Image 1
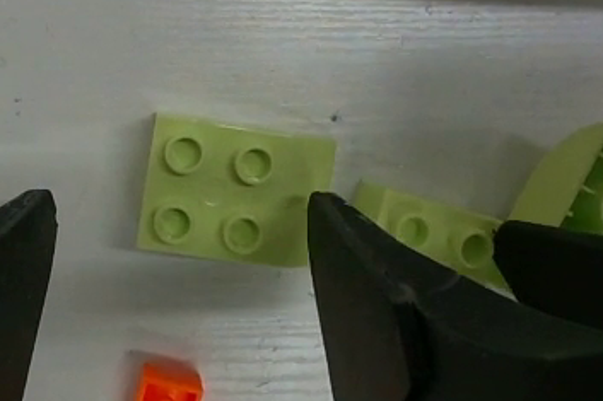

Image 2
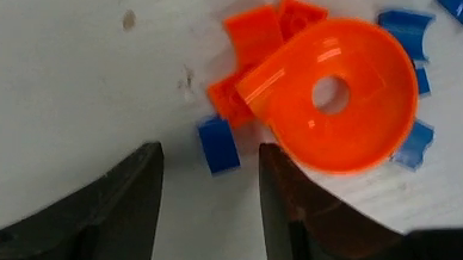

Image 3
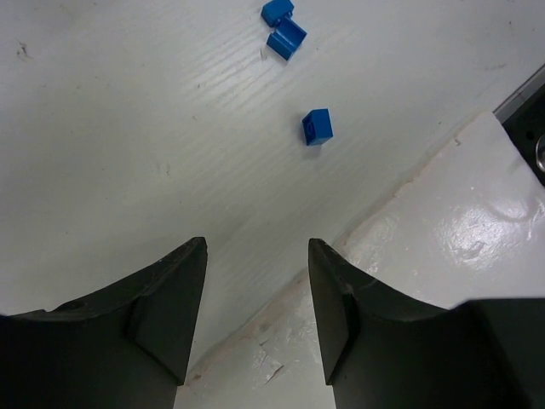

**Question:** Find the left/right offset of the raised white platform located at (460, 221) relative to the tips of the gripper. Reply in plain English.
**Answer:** Best guess: 12.3cm to the right.

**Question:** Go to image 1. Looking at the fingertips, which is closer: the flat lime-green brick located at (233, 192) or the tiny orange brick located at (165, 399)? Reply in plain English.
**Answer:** It would be the flat lime-green brick.

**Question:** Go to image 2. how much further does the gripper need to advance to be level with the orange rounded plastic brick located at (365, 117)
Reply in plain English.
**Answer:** I'd say 0.8cm.

